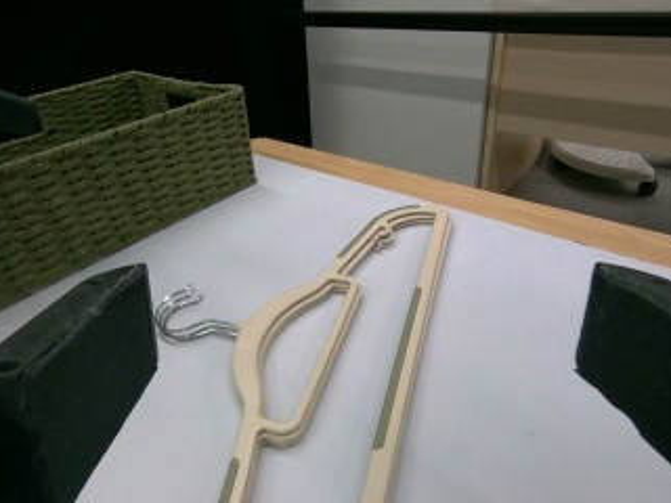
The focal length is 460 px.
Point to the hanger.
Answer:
[321,346]

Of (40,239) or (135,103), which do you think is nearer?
(40,239)

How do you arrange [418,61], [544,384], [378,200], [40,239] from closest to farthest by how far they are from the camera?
[544,384], [40,239], [378,200], [418,61]

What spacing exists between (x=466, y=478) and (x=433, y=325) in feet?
0.398

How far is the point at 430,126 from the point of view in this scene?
1.593 meters

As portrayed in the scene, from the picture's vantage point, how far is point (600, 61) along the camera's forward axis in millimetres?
1247

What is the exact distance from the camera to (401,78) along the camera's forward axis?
156.3 cm

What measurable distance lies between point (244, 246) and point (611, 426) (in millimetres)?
338

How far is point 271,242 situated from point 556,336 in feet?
0.890

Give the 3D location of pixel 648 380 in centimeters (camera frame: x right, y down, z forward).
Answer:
(5.4, 2.2, 8.0)

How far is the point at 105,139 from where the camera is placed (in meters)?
0.425

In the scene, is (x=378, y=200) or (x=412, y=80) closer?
(x=378, y=200)

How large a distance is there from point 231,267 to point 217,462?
20.1cm

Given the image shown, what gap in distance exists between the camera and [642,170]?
1.656 metres

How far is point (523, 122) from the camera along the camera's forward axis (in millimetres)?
1454

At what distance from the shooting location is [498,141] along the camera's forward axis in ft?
5.120

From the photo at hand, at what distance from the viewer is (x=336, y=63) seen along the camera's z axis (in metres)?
1.666

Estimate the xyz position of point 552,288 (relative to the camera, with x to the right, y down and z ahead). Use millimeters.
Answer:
(176, 30, 374)
